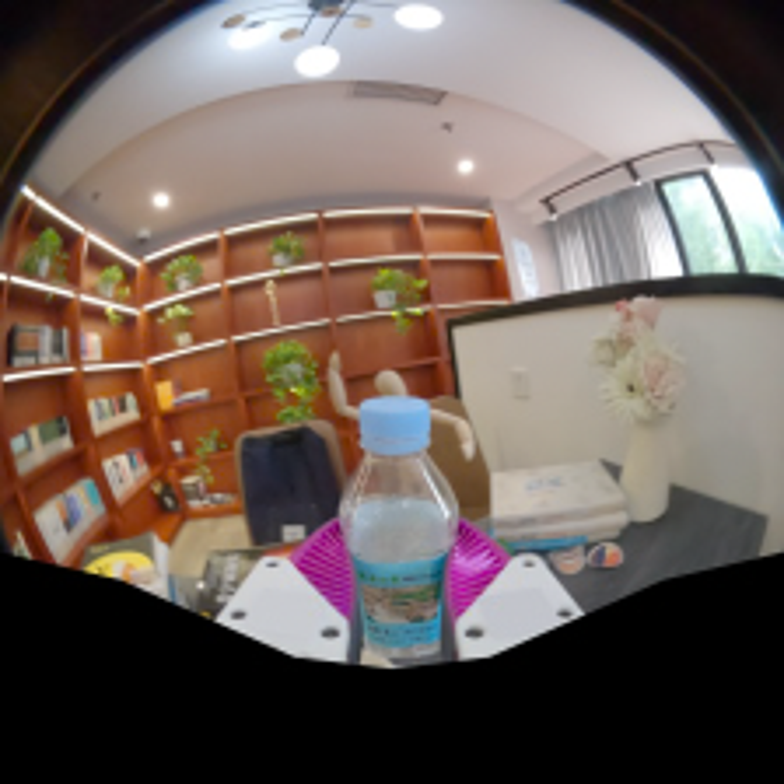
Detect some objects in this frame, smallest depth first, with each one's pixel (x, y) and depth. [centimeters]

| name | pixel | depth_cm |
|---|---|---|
| white book stack | [558, 505] | 39.4 |
| book | [586, 488] | 41.3 |
| green potted plant | [187, 271] | 183.2 |
| green potted plant | [176, 316] | 188.4 |
| yellow object | [166, 393] | 198.4 |
| green potted plant | [285, 250] | 204.2 |
| wooden bookshelf | [169, 344] | 205.5 |
| green potted plant | [292, 372] | 207.7 |
| green potted plant | [211, 442] | 209.6 |
| white flower vase | [383, 299] | 224.5 |
| green potted plant | [400, 292] | 228.2 |

